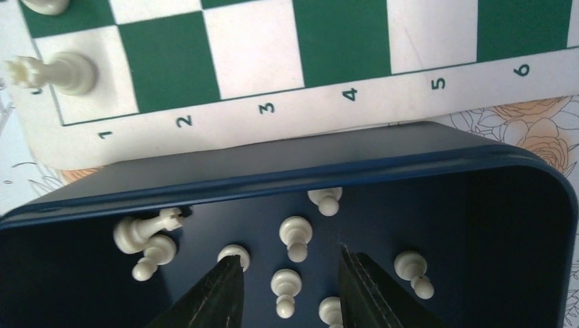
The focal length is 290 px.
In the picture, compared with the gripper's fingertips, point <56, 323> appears lower.
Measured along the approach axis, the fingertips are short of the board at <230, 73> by 2 in.
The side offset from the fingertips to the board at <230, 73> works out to 1 in to the left.
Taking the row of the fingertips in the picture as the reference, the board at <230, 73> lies above it.
